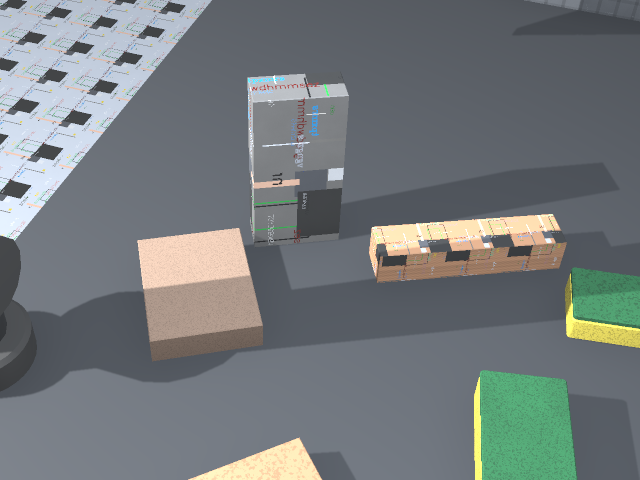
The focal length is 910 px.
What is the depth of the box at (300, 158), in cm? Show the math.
True size ~ 8.8 cm
Edges: (249, 159), (343, 158)
Apparent size = sqrt((343 - 249)**2 + (159 - 158)**2) = 94 px
Depth = focal length * true size / apparent size = 910 * 8.8 / 94 = 85.2 cm
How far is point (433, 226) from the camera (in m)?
0.884
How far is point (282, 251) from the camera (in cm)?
90.3
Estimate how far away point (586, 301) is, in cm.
82.6
